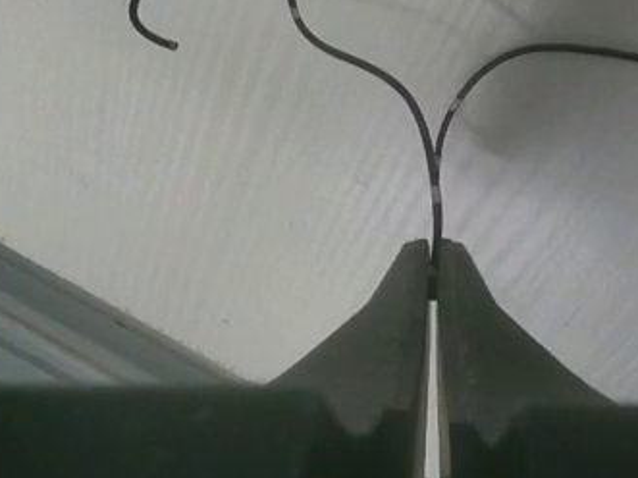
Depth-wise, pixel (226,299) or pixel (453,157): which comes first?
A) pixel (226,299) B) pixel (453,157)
B
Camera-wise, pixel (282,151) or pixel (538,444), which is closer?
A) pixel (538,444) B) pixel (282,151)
A
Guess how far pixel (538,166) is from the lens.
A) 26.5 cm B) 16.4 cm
B
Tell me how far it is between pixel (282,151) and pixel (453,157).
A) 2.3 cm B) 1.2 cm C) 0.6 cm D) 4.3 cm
D
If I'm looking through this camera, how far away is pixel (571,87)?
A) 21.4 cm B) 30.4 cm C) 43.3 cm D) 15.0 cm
D
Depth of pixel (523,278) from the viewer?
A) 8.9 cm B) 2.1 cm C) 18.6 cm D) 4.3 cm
C
